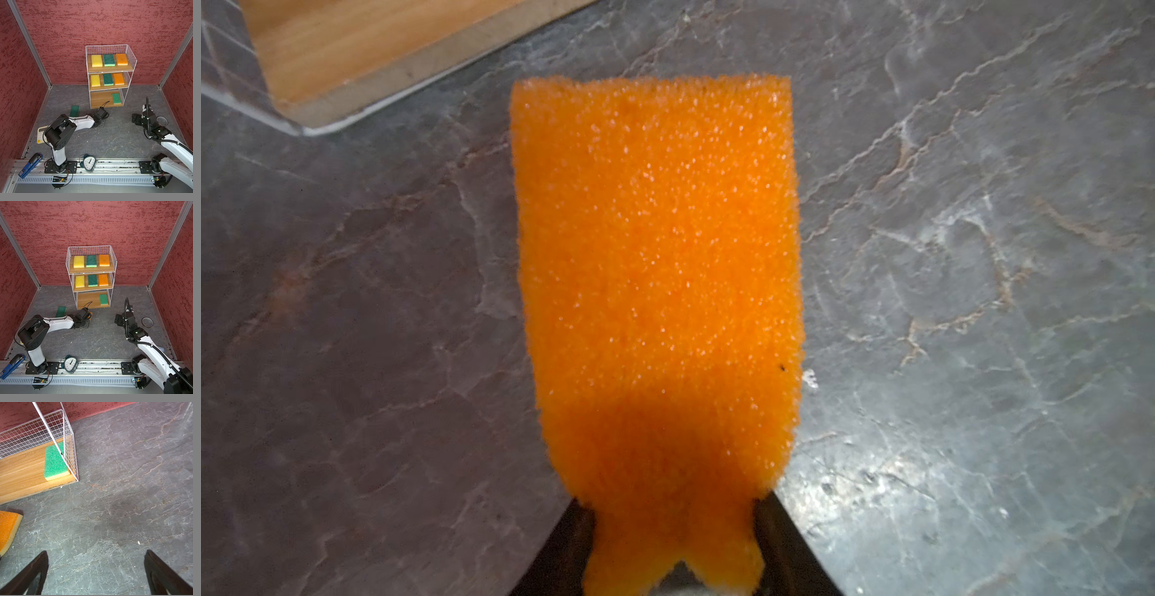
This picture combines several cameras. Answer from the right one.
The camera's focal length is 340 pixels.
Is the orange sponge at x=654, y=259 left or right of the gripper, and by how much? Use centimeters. left 0.4
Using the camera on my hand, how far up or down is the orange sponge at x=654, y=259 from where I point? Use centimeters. up 5.8
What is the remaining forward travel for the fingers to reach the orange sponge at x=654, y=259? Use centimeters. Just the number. 1.7
